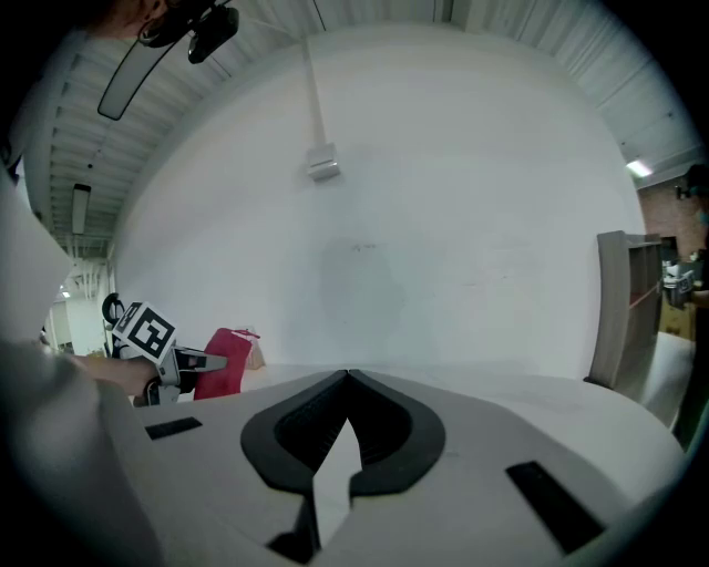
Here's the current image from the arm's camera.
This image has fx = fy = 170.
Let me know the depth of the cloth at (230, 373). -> Somewhere near 10.2 inches.
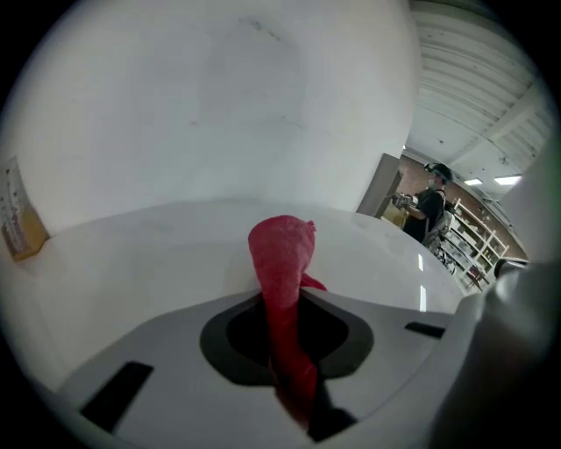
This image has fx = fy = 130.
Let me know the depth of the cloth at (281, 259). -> Somewhere near 3.6 inches.
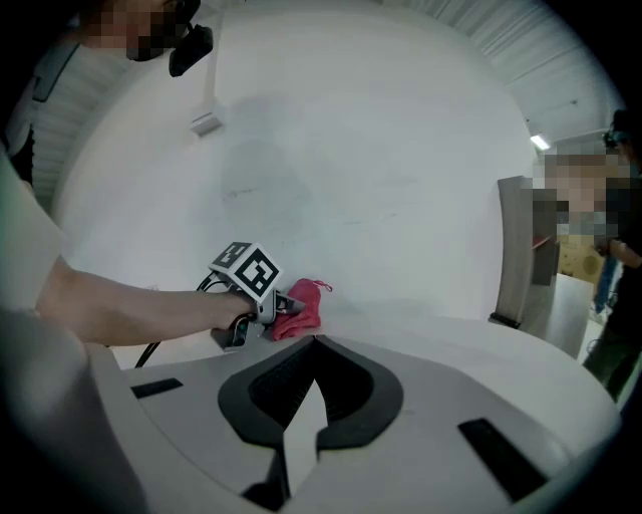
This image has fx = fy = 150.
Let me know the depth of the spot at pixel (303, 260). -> Somewhere near 14.6 inches.
